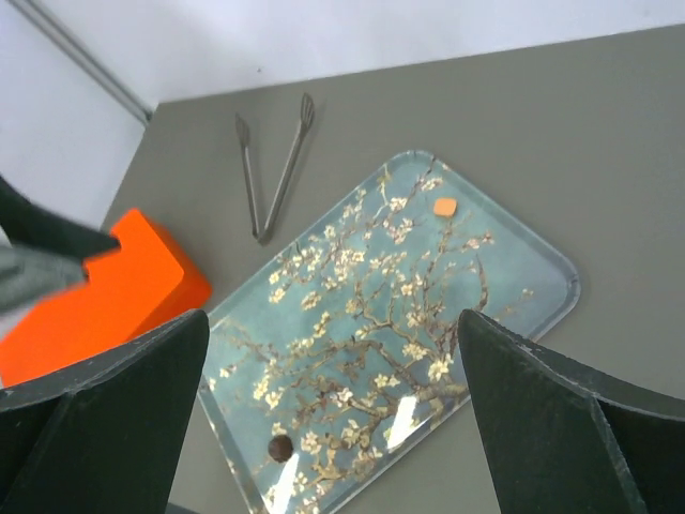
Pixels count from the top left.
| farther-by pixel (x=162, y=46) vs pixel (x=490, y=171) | 22.1 centimetres. |
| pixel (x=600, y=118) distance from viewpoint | 52.8 centimetres. |
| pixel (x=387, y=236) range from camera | 56.2 centimetres. |
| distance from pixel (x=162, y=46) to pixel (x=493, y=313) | 74.5 centimetres. |
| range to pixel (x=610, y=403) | 7.0 centimetres. |
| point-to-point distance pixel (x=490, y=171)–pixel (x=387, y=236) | 15.9 centimetres. |
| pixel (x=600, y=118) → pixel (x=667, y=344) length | 29.1 centimetres. |
